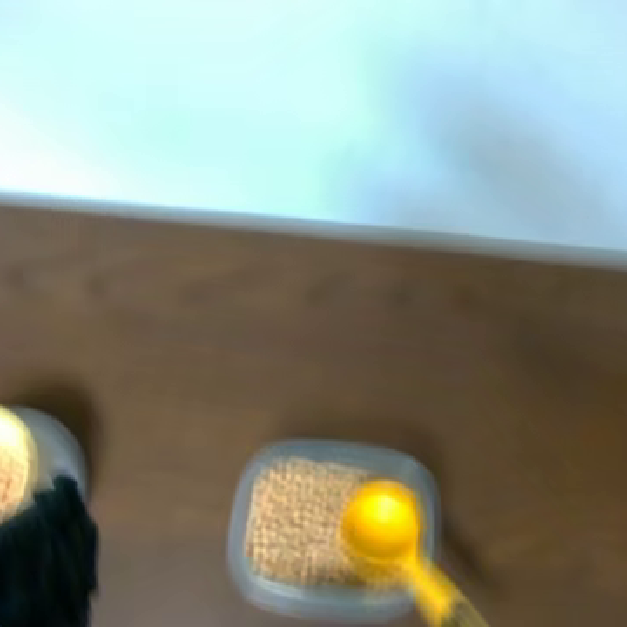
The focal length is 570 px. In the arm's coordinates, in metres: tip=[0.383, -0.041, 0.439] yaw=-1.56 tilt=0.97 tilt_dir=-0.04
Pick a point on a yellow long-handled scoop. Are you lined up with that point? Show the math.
Yellow long-handled scoop: pixel (382, 521)
Going straight down, the gripper lands at: (312, 621)
Offset right in the picture ≈ 0.054 m
Offset up in the picture ≈ 0.072 m
Picture right, in the arm's axes = (cos(yaw), sin(yaw)) = (cos(-1.56), sin(-1.56)) = (0.011, -1.000)
Picture up, in the arm's axes = (-sin(yaw), cos(yaw)) = (1.000, 0.011)
Move = offset right × picture right + offset up × picture up = 0.054 × (0.011, -1.000) + 0.072 × (1.000, 0.011) = (0.073, -0.053) m
Target = tip + move = (0.383, -0.041) + (0.073, -0.053) = (0.456, -0.094) m
Distance to move = √(0.073² + (-0.053)²) = 0.090 m
Lined up (within 0.02 m)? 0.090 ≥ 0.02, so no
